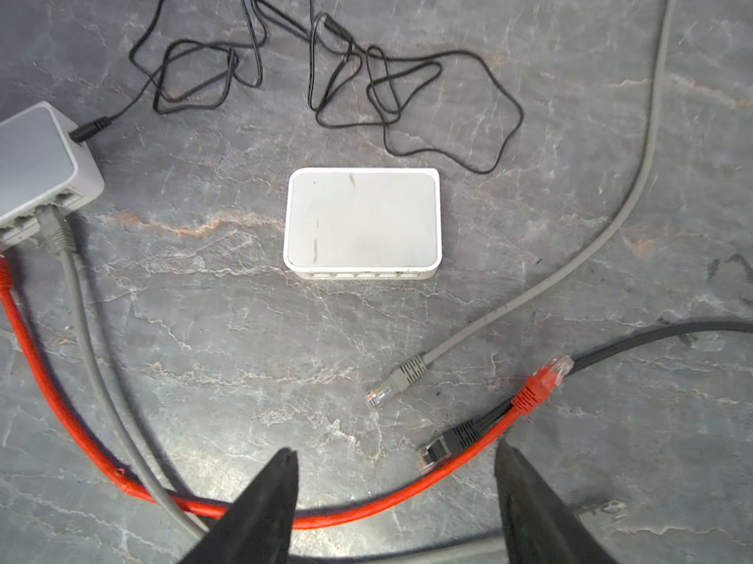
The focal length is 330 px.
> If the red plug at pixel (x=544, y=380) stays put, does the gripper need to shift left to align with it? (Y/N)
N.
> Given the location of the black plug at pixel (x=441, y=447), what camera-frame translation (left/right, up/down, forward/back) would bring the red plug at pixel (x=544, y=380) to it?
Left: 6.5 centimeters, down: 3.9 centimeters, back: 0.2 centimeters.
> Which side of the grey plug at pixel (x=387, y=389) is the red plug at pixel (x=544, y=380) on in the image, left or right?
Right.
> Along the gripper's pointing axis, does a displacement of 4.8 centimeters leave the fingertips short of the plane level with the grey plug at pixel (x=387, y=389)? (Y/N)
Y.
